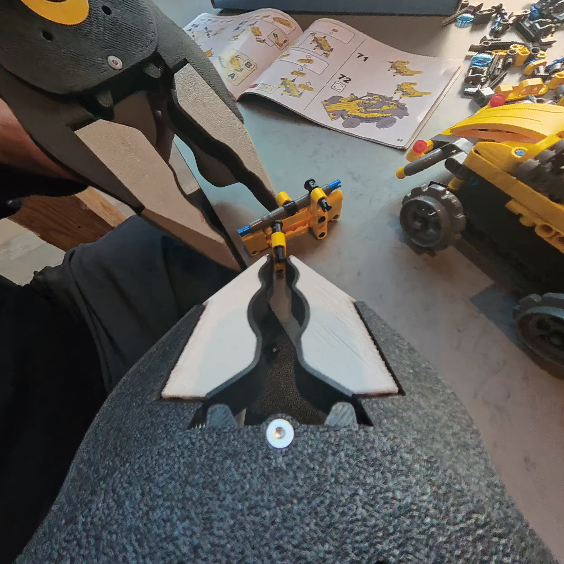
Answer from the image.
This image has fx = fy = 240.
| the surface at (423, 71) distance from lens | 22 cm. |
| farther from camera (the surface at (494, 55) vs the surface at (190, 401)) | The surface at (494, 55). |
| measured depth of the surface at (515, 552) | 4 cm. |
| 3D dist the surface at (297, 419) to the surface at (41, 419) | 21 cm. |
